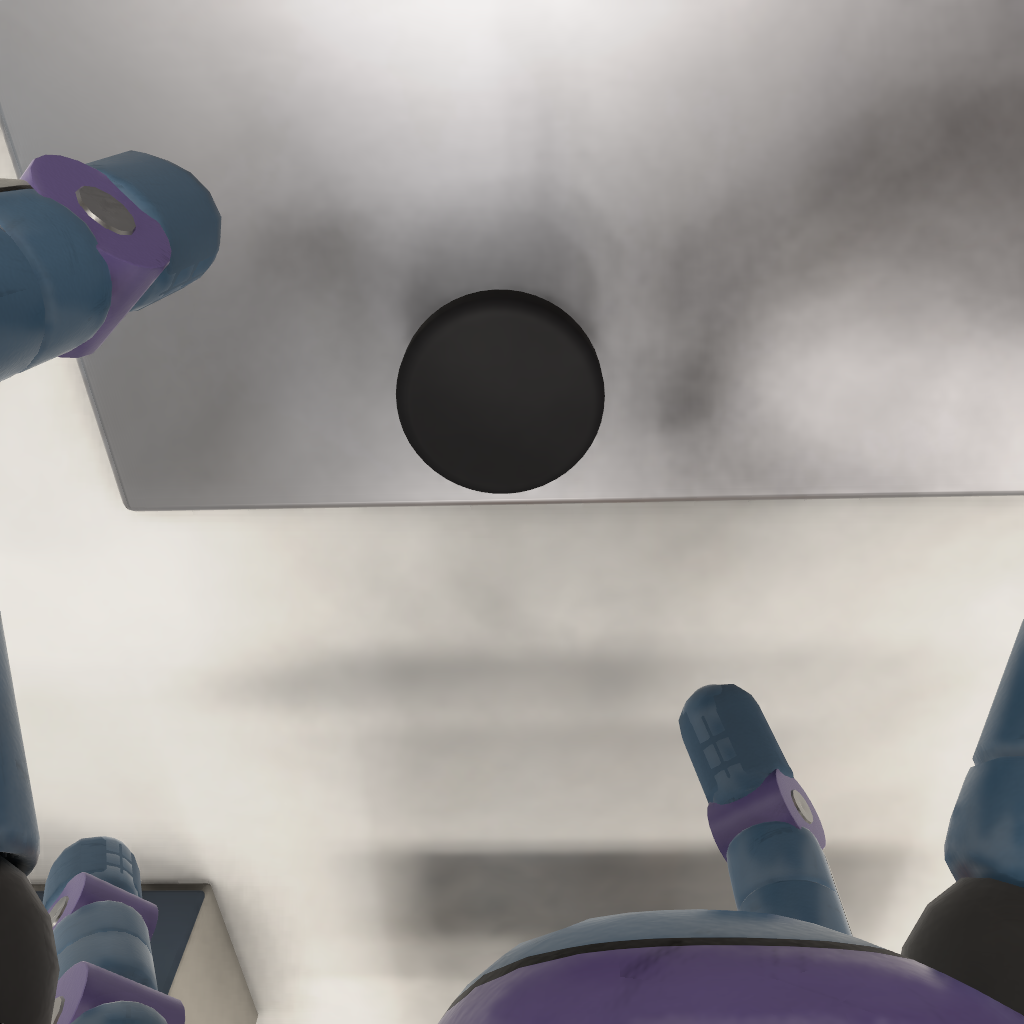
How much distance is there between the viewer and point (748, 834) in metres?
0.176

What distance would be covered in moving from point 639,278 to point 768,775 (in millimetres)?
135

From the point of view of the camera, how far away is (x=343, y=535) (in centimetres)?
27.4

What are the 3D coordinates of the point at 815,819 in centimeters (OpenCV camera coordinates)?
(7.2, 7.3, 18.6)

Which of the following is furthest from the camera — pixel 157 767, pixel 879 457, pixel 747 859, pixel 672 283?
pixel 157 767

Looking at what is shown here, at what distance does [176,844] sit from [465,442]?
27.1 centimetres

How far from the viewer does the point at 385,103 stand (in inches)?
7.81

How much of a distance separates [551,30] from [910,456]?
6.45 inches

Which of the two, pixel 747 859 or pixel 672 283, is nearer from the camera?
pixel 747 859

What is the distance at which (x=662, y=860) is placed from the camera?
0.363 metres

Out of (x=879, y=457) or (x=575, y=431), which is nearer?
(x=575, y=431)

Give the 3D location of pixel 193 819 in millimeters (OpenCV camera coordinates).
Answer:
(-144, 139, 353)

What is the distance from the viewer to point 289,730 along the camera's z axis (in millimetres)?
324

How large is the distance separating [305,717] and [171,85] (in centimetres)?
22.8

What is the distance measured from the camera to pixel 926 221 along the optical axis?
0.692ft

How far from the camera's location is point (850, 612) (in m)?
0.288

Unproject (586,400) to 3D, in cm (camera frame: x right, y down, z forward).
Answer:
(2.0, -2.9, 20.5)

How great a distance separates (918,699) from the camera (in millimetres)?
310

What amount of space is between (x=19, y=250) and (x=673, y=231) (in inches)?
6.57

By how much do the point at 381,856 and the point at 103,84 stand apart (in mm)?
320

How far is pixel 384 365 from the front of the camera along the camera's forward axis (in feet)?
0.767

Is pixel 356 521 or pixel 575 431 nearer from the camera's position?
pixel 575 431

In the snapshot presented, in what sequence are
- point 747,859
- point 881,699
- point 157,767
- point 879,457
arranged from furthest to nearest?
point 157,767 → point 881,699 → point 879,457 → point 747,859
